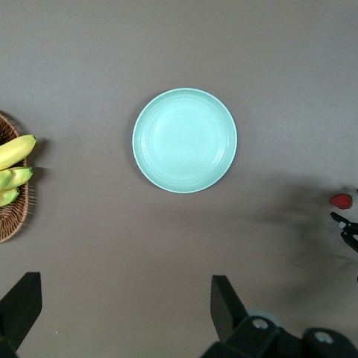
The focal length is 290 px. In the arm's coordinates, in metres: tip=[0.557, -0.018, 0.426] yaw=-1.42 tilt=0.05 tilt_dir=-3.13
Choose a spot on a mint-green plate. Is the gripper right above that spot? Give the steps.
Mint-green plate: at (184, 140)
Where the gripper would land: (141, 184)
Gap right in the picture ≈ 0.088 m
Gap up in the picture ≈ 0.086 m
Picture right, in the arm's axes = (cos(yaw), sin(yaw)) = (cos(-1.42), sin(-1.42)) = (0.150, -0.989)
Picture up, in the arm's axes = (-sin(yaw), cos(yaw)) = (0.989, 0.150)
Move = gap right × picture right + gap up × picture up = 0.088 × (0.150, -0.989) + 0.086 × (0.989, 0.150) = (0.098, -0.074) m
Target = tip + move = (0.557, -0.018) + (0.098, -0.074) = (0.655, -0.092) m
Distance to move = √(0.098² + (-0.074)²) = 0.123 m
Lined up (within 0.02 m)? 0.123 ≥ 0.02, so no
